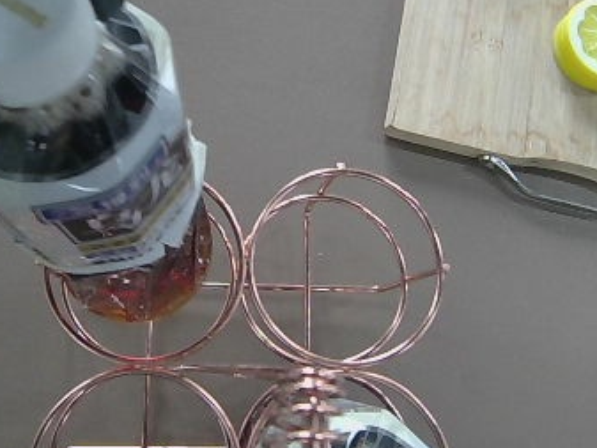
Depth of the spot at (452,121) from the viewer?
0.508 m
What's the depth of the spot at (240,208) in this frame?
0.487 m
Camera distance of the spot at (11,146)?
0.212 m
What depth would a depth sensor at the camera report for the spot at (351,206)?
0.501 m
